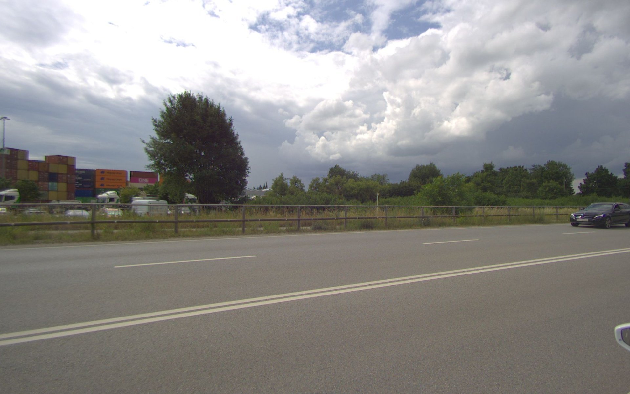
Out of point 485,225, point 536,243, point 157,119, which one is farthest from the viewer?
point 157,119

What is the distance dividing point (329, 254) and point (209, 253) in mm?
3081

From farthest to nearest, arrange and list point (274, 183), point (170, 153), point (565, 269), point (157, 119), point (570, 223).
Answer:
point (274, 183), point (157, 119), point (170, 153), point (570, 223), point (565, 269)

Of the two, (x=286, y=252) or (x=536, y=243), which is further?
(x=536, y=243)

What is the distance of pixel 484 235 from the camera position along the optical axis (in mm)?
13062

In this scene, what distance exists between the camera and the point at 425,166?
74083mm

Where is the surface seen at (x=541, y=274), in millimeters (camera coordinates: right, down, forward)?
(4550, 1465, 6544)

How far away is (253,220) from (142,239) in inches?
220

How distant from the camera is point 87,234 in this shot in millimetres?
10769

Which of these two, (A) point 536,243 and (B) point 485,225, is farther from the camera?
(B) point 485,225

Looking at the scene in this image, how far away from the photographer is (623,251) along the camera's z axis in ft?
31.5

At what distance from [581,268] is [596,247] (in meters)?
4.28

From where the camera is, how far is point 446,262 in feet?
24.7

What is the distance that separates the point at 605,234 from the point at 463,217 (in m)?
6.95

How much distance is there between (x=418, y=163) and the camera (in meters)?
76.0

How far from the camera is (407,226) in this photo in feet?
52.8

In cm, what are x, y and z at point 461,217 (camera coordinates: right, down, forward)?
(897, 110, 2012)

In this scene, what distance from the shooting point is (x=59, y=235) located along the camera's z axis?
11.3 meters

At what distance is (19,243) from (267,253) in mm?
7086

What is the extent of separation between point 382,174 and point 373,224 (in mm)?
59121

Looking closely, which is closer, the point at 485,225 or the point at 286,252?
the point at 286,252

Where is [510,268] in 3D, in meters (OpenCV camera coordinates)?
(4.17, 1.44, 6.99)

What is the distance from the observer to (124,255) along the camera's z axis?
7651 millimetres
